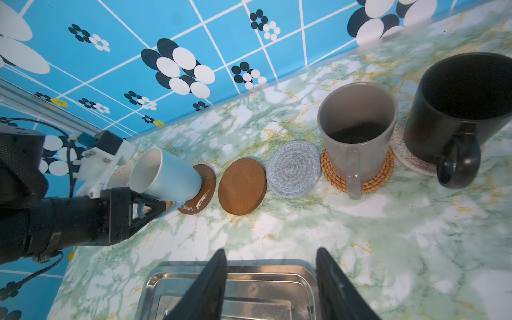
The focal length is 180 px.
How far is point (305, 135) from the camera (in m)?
0.353
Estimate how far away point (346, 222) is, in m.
0.263
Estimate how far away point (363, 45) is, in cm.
41.1
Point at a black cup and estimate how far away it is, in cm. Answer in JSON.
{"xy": [470, 98], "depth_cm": 21.4}
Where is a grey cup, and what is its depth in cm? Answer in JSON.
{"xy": [358, 112], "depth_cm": 23.8}
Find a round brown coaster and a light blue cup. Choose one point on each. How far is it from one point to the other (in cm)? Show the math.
Round brown coaster: at (242, 186), depth ≈ 35.1 cm
Light blue cup: at (164, 178), depth ≈ 30.5 cm
Difference in the image plane ≈ 13.0 cm
Depth difference = 35.1 - 30.5 = 4.6 cm
Distance = √(difference in the image plane² + depth difference²) = √(13.0² + 4.6²) = 13.8 cm
